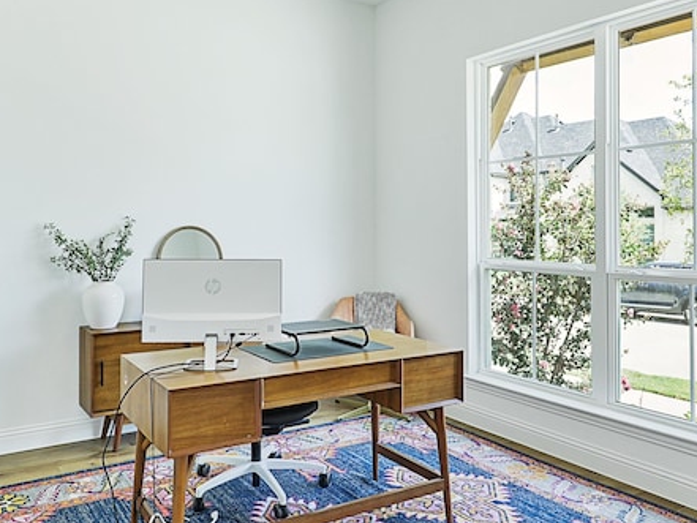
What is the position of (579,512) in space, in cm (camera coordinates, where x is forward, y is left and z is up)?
(290, -98, -106)

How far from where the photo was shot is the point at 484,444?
12.3ft

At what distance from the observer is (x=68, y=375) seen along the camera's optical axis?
3596 mm

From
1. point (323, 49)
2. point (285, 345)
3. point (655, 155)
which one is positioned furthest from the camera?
point (323, 49)

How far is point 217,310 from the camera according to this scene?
2.31 m

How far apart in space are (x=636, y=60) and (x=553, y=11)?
519mm

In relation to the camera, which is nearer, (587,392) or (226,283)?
(226,283)

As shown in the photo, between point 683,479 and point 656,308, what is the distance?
761 millimetres

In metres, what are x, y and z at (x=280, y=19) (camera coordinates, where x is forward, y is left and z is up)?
(4.32, 0.47, 1.66)

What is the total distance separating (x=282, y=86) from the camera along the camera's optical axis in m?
4.35

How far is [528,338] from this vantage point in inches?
153

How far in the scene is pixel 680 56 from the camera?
10.1ft

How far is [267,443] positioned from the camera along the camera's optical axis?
363 cm

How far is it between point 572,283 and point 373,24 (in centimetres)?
244

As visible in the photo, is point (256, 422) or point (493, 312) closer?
point (256, 422)

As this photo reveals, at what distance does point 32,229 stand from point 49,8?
4.09ft

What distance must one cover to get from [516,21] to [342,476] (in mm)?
2651

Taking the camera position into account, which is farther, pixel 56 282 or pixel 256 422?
pixel 56 282

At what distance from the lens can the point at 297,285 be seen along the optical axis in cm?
448

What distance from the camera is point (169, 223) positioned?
3909 mm

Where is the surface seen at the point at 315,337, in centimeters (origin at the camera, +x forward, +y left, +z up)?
(294, 15, -34)

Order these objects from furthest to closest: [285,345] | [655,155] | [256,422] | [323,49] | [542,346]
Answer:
[323,49] → [542,346] → [655,155] → [285,345] → [256,422]

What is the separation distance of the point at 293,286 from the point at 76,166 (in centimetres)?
164
